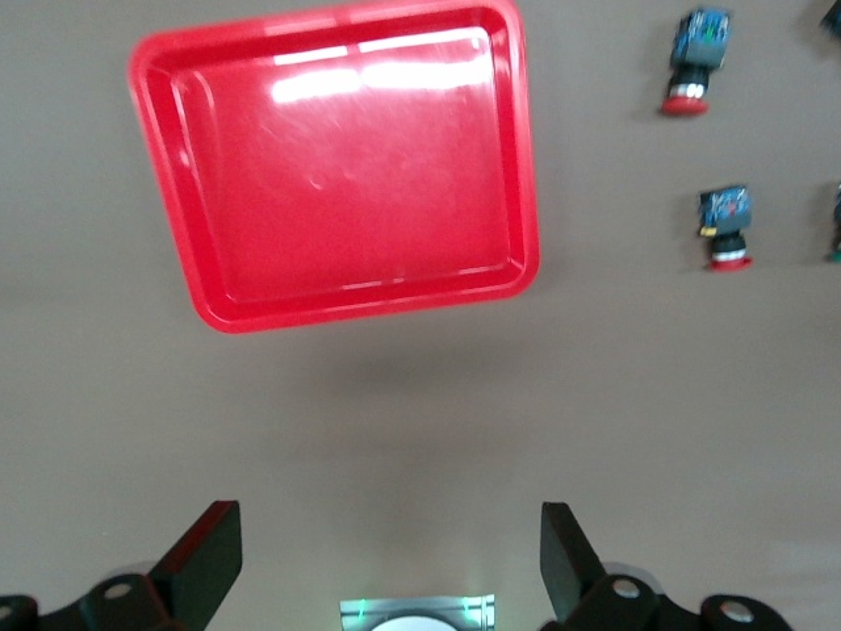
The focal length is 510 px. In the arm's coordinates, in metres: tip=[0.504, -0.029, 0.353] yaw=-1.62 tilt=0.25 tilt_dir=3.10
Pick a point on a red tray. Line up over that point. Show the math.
Red tray: at (339, 150)
Going straight down, the gripper lands at: (412, 264)
Error right in the image ≈ -0.065 m
Error up in the image ≈ 0.108 m
Image right, in the arm's axes = (cos(yaw), sin(yaw)) = (cos(-1.62), sin(-1.62)) = (-0.049, -0.999)
Image up, in the arm's axes = (-sin(yaw), cos(yaw)) = (0.999, -0.049)
Move = error right × image right + error up × image up = -0.065 × (-0.049, -0.999) + 0.108 × (0.999, -0.049) = (0.111, 0.060) m
New position = tip + move = (0.504, -0.029) + (0.111, 0.060) = (0.615, 0.031) m
Distance to move = √(0.111² + 0.060²) = 0.126 m
Already lined up (within 0.02 m)? 0.126 ≥ 0.02, so no
